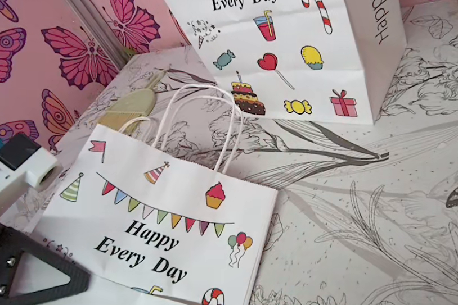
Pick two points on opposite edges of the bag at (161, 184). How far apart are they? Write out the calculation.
Actual size ~ 20.2 cm
Edges: (76, 159), (270, 216)
Apparent size = sqrt((270 - 76)**2 + (216 - 159)**2) = 202 px
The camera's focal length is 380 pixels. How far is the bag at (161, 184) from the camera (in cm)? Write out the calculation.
Depth = focal length * actual size / apparent size = 380 * 20.2 / 202 = 38.0 cm
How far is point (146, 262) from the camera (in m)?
0.36
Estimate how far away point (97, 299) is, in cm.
33.5
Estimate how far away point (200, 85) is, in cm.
66.9
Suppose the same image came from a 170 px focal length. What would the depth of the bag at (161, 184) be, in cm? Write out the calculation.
Depth = focal length * actual size / apparent size = 170 * 20.2 / 202 = 17.0 cm
